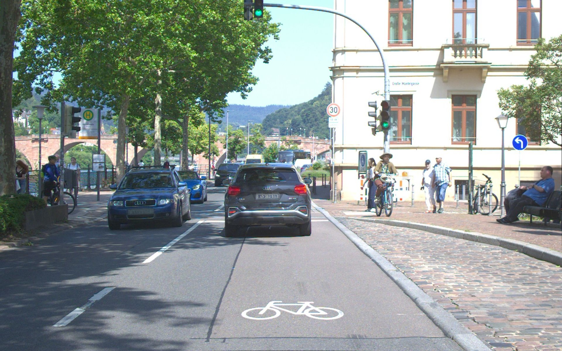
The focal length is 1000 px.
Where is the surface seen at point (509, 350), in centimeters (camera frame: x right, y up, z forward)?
(183, -141, 794)

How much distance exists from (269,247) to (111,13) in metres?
30.5

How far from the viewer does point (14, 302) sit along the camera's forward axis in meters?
11.3

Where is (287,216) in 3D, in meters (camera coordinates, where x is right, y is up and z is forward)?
(0.16, -0.87, 19.57)

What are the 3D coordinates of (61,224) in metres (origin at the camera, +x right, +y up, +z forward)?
(-5.52, -1.32, 25.39)

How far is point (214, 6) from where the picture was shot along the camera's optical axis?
4448 cm

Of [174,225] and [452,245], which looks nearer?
[452,245]

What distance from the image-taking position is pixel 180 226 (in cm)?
2414

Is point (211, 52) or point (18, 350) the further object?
point (211, 52)

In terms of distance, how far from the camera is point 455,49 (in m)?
41.4

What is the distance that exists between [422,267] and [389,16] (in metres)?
30.1

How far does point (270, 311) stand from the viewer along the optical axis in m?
10.2

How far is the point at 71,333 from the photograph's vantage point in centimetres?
890

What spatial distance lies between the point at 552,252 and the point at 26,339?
8656mm

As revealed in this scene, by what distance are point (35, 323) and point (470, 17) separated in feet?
116

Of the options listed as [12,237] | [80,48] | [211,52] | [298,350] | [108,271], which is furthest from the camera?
[80,48]

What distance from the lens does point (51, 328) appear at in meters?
9.24

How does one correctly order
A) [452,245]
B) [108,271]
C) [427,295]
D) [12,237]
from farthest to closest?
[12,237] → [452,245] → [108,271] → [427,295]

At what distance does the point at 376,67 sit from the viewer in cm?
4276

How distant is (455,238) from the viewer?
62.3 ft

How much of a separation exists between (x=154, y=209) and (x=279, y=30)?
24203 millimetres

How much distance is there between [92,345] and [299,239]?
11.5 m

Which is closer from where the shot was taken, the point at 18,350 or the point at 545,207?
the point at 18,350
